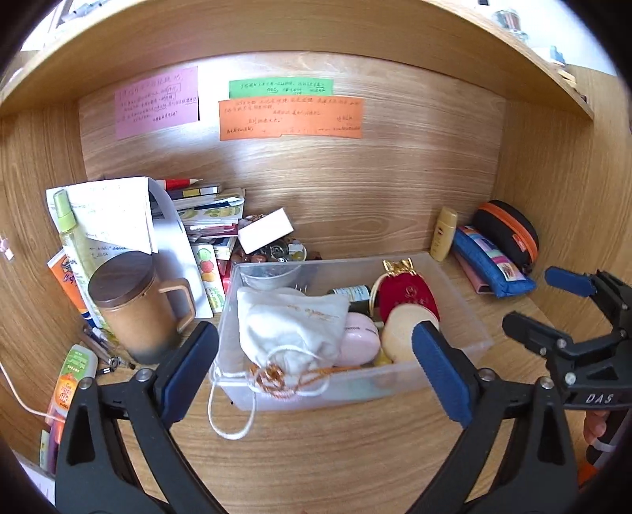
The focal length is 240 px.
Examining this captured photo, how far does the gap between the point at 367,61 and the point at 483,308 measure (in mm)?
419

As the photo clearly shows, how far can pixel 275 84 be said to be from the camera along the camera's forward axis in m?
0.268

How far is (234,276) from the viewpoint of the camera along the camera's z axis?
0.881ft

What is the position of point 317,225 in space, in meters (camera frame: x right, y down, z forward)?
(0.002, -0.049, 0.398)

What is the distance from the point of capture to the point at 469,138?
0.348 metres

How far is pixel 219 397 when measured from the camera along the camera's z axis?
21.0cm

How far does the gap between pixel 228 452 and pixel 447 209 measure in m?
0.474

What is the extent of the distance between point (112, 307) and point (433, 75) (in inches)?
20.84

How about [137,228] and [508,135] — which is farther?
[508,135]

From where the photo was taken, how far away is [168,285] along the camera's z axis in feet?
0.738

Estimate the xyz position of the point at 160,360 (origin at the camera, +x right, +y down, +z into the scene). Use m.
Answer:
(-0.187, 0.125, 0.227)

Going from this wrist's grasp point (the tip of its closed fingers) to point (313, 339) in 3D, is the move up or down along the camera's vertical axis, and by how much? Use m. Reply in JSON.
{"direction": "down", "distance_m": 0.026}

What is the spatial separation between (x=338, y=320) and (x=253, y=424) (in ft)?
0.443

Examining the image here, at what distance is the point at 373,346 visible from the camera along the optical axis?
21.8 cm

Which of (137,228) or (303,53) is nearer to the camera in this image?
(137,228)

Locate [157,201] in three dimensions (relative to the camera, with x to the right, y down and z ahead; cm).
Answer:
(-15.2, -5.2, 19.3)

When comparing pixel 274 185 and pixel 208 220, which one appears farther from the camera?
pixel 274 185

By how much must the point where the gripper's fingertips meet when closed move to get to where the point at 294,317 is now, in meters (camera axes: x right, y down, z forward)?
(-0.016, 0.013, 0.050)

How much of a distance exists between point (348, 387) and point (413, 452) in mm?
102

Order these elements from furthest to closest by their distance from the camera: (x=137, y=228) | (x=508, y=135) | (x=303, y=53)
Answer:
(x=508, y=135)
(x=303, y=53)
(x=137, y=228)

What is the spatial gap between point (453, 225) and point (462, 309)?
21.0 centimetres

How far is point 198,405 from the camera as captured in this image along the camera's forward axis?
0.647 ft

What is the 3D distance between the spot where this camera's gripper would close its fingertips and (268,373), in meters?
0.066

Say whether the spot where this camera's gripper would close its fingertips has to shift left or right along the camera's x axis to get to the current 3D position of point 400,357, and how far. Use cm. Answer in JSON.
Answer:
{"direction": "right", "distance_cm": 8.2}

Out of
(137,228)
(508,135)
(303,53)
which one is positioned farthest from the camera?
(508,135)

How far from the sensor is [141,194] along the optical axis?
0.155 m

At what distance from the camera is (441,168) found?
1.235 feet
